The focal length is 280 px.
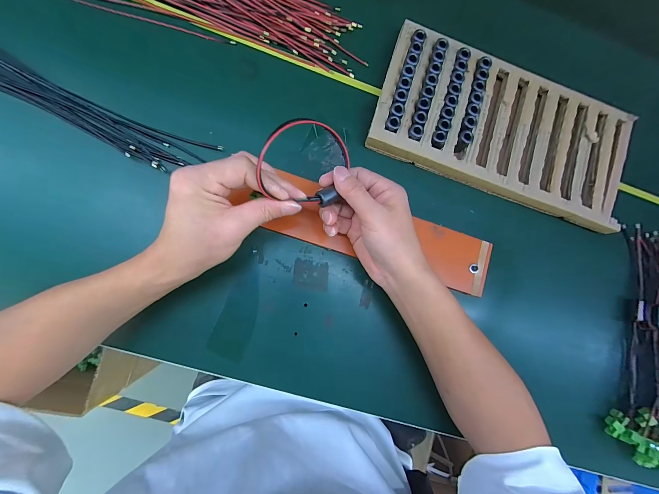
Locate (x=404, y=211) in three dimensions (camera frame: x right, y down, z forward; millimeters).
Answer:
(73, -35, 273)

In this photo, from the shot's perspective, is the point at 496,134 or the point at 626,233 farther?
the point at 626,233

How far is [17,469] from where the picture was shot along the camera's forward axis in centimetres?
19.0

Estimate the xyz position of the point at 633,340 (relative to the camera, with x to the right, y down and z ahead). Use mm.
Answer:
(417, 129, 385)

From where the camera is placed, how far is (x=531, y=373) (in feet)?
1.446

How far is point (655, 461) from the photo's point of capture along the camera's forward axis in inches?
13.68

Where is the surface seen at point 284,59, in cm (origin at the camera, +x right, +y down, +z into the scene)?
(-5.8, -24.0, 36.0)

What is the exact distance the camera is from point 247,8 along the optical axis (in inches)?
13.85

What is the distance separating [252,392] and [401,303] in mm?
252

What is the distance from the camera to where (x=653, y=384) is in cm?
36.4

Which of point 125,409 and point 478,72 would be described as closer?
point 478,72

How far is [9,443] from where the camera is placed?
0.677 feet

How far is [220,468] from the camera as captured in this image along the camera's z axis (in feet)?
0.795

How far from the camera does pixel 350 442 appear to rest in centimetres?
34.2

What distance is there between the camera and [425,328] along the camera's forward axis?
11.43 inches

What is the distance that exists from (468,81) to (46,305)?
0.503 meters

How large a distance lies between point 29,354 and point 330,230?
10.49 inches

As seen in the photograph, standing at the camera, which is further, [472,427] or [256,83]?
[256,83]

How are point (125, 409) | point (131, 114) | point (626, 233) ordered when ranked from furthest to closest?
point (125, 409), point (626, 233), point (131, 114)

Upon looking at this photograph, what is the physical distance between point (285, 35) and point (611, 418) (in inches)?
25.57

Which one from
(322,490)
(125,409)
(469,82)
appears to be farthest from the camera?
(125,409)

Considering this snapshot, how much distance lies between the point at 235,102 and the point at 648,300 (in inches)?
24.16

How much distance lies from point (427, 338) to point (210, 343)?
0.771 ft
